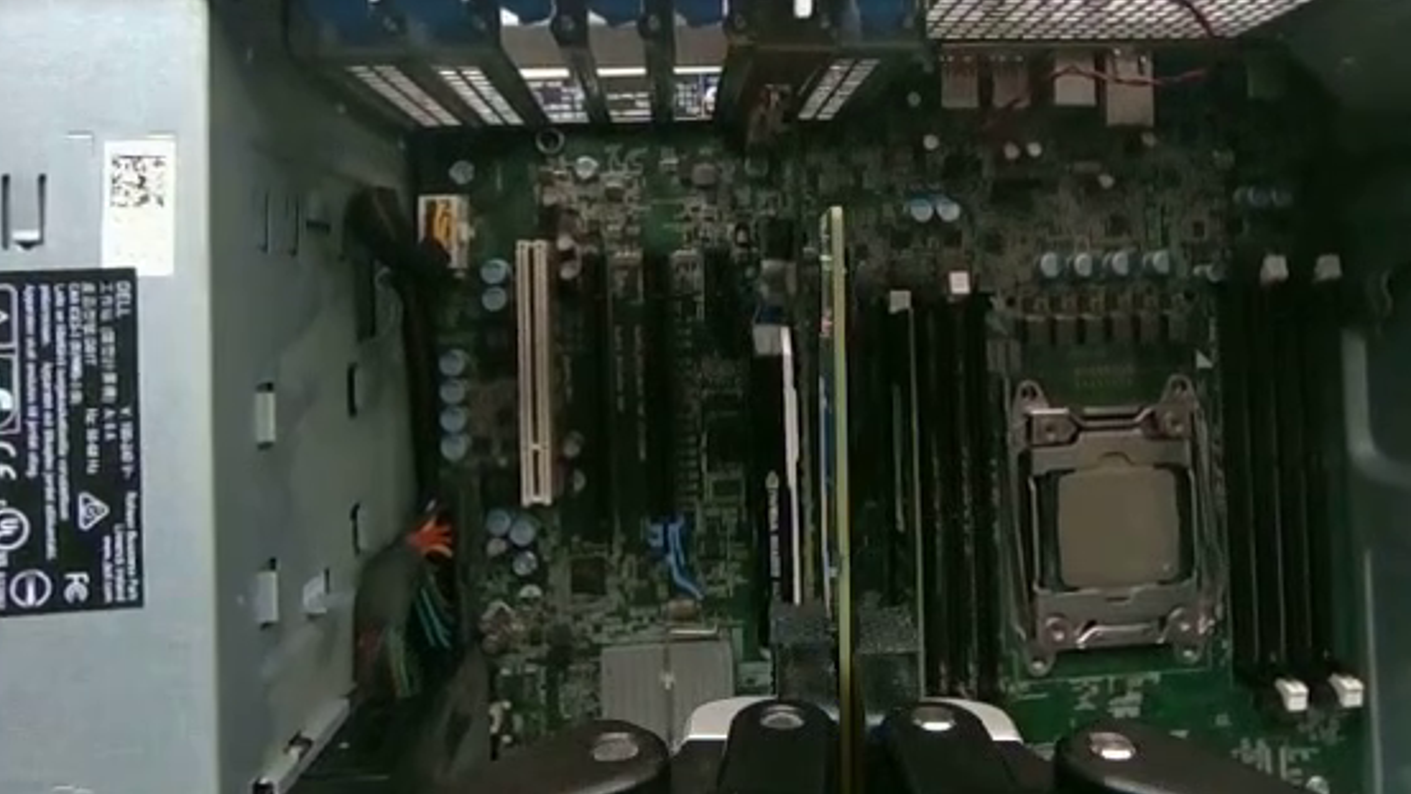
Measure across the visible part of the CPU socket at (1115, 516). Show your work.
Physical size ≈ 8.2 cm
Edge pixels: (1110, 410), (1122, 645)
Apparent size = √((1122 - 1110)² + (645 - 410)²) = 235 px
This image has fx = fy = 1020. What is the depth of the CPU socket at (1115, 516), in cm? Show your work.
Distance from the camera = focal length · physical size / apparent size = 1020 · 8.2 / 235 = 35.6 cm
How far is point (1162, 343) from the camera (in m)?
0.365
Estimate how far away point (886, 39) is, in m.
0.247
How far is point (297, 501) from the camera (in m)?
0.237
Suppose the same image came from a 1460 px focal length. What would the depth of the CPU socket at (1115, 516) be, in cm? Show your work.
Distance from the camera = focal length · physical size / apparent size = 1460 · 8.2 / 235 = 50.9 cm
